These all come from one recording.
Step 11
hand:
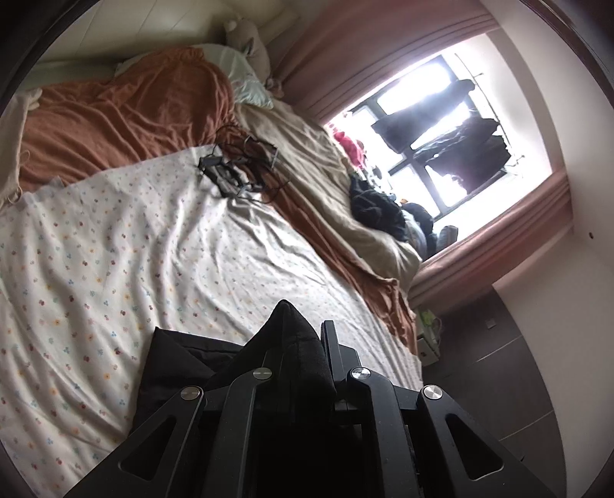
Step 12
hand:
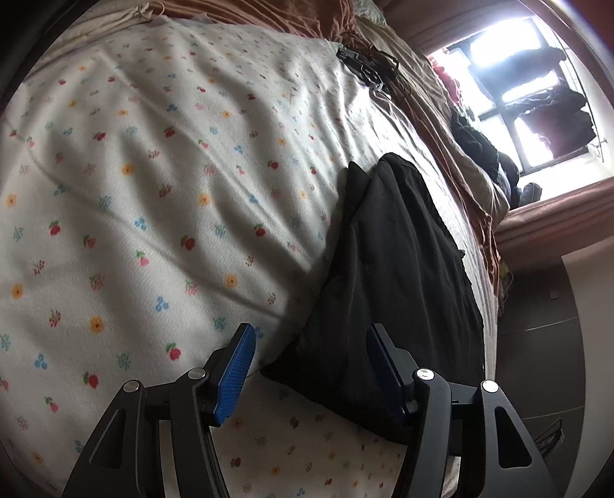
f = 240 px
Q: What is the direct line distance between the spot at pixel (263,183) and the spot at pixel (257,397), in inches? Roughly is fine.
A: approx. 5 inches
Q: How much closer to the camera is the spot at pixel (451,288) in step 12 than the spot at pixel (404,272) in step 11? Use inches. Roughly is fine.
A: 39 inches
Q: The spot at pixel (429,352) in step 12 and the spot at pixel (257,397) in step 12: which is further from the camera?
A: the spot at pixel (429,352) in step 12
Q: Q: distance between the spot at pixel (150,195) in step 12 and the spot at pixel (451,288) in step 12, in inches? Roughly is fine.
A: approx. 12 inches
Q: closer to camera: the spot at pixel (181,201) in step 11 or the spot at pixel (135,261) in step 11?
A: the spot at pixel (135,261) in step 11
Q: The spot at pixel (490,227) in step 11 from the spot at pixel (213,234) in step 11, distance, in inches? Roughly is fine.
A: approx. 72 inches
